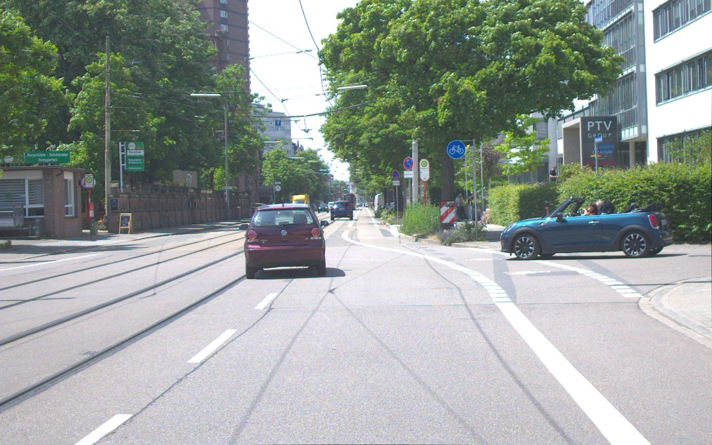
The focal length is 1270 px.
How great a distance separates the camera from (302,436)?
27.8ft

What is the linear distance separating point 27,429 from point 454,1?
3470 centimetres

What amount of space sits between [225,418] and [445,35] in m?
33.7

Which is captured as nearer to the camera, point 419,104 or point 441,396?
point 441,396

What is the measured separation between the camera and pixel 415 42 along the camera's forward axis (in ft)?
138

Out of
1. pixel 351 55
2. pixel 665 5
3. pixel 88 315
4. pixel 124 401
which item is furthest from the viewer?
pixel 665 5

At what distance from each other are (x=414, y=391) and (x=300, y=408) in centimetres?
132

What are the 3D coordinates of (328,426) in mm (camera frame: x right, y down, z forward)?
(-177, 1444, 8871)

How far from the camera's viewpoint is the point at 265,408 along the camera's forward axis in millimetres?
9695

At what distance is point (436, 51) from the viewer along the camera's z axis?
4299cm

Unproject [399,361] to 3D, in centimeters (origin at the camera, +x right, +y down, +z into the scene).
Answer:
(45, 140, 1255)

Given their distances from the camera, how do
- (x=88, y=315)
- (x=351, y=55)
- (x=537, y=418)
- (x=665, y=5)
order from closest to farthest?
(x=537, y=418)
(x=88, y=315)
(x=351, y=55)
(x=665, y=5)

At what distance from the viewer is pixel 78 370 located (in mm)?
12110

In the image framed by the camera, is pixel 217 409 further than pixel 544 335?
No

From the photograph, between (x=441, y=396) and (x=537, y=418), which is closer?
(x=537, y=418)

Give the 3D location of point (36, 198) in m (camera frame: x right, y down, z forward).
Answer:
(-15.14, -0.92, 60.68)

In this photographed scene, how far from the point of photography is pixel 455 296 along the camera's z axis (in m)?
20.0

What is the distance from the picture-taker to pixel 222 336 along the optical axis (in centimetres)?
1487

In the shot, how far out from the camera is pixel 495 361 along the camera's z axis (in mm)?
12566

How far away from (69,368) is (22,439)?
148 inches

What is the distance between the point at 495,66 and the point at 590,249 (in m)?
14.9

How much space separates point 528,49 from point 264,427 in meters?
33.8

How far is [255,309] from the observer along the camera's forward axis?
1844 centimetres
